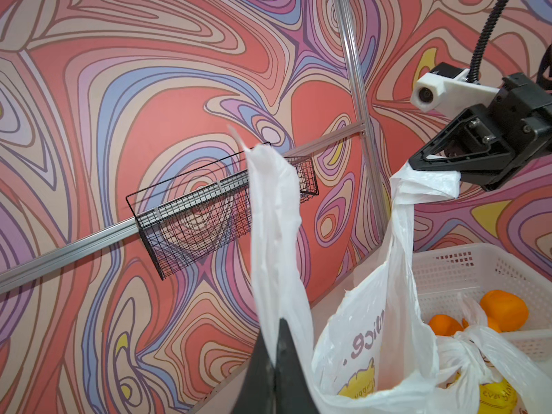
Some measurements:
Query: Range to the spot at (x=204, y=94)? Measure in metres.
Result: 0.569 m
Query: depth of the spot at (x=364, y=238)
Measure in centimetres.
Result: 92.2 cm
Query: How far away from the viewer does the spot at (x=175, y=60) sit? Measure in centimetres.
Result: 52.7 cm
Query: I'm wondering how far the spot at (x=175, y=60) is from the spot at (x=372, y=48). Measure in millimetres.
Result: 602 mm
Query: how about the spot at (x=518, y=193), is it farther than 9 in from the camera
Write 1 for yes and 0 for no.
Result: 1
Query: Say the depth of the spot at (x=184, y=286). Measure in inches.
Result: 22.8 in
